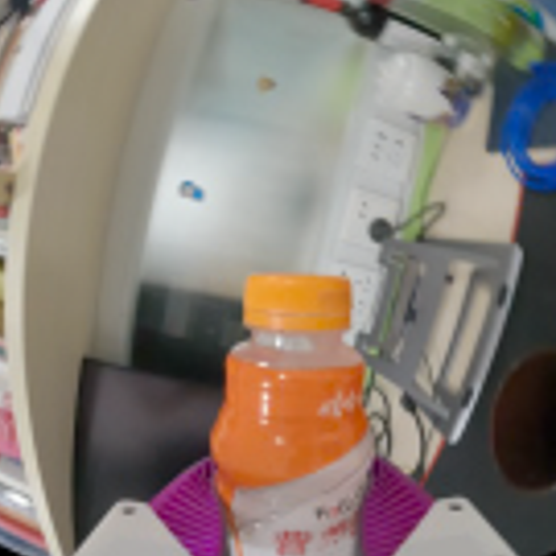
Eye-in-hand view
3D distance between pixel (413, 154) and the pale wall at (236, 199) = 0.285 m.
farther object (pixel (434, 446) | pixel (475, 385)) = Pixel (434, 446).
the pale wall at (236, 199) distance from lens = 0.532 m.
